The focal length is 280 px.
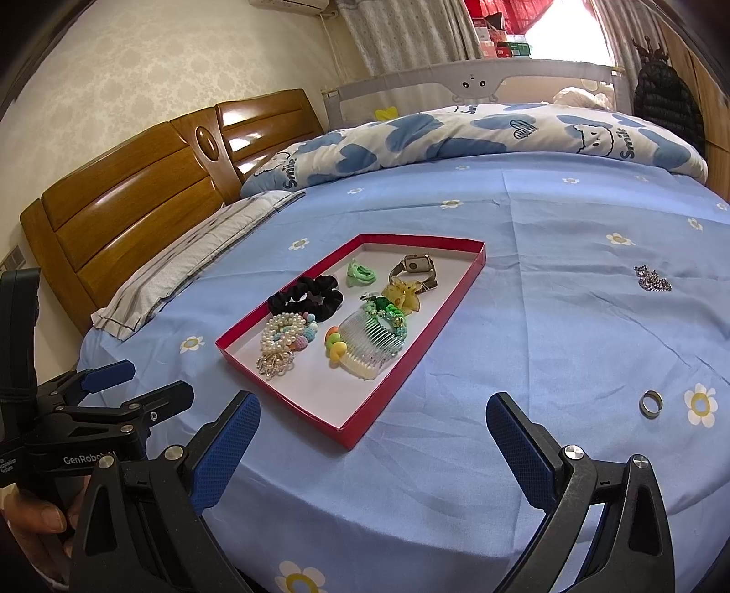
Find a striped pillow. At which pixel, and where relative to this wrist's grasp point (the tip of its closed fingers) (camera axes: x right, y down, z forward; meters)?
(192, 265), offset (-0.455, -0.159, 0.476)

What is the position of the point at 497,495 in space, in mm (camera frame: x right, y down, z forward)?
(74, 107, 128)

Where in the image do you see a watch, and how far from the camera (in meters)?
(413,269), 0.353 meters

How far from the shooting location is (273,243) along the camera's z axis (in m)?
0.607

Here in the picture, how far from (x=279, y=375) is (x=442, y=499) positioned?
19.0 centimetres

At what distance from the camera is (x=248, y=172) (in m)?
1.138

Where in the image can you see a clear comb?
[370,351]

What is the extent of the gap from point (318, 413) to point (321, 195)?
758 mm

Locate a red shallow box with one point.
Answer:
(292,397)

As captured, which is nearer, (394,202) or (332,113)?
(394,202)

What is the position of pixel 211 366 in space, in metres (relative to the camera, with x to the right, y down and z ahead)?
(-0.190, 0.064, 0.294)

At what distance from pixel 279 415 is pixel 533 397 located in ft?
0.668

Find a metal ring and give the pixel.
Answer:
(651, 403)

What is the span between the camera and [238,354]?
30.6 centimetres

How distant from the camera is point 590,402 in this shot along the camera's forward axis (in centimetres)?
15.4

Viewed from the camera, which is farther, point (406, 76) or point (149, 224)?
point (406, 76)

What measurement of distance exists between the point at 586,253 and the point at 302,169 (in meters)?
0.962

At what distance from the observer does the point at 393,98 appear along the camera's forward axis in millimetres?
1322

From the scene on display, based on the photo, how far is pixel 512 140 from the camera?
0.676 m

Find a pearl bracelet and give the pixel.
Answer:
(283, 338)

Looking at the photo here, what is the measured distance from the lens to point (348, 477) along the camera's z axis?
0.164 meters

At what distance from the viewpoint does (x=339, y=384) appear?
9.38 inches

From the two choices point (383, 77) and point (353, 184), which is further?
point (383, 77)
